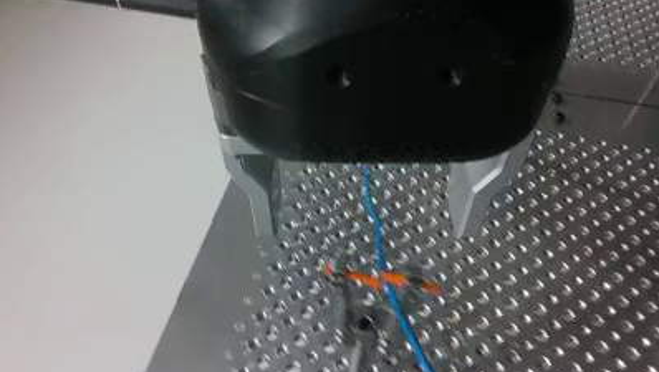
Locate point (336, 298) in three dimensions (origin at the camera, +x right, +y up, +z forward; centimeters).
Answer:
(0.5, -7.9, 35.2)

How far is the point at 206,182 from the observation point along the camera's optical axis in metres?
0.437

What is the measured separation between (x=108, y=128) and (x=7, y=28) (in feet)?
0.779

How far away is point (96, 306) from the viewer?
35.9 centimetres

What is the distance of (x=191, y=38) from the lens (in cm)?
59.8

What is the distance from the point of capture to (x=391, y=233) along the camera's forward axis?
1.303 ft

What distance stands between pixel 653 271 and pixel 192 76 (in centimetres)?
46.2

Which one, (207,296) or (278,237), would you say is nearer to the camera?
(207,296)

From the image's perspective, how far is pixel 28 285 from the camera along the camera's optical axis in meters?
0.369

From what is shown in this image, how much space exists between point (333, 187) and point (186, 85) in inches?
8.59

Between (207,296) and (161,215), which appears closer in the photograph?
(207,296)

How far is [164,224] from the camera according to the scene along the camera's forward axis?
0.407 m

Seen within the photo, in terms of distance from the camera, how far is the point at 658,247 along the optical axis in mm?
396

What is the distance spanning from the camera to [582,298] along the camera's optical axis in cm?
36.5

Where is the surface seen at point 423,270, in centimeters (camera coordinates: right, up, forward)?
(7.1, -6.4, 37.8)

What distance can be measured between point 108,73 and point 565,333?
1.636 feet

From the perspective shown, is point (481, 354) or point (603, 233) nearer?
point (481, 354)

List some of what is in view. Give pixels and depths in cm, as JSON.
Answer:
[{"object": "orange clip", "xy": [381, 280], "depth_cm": 36.6}]
